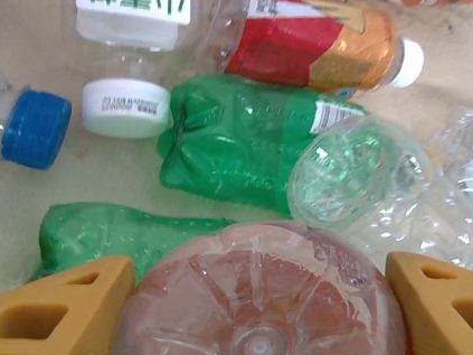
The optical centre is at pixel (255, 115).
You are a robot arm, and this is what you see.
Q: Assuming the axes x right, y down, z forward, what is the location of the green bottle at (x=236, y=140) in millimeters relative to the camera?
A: (-9, 11, 199)
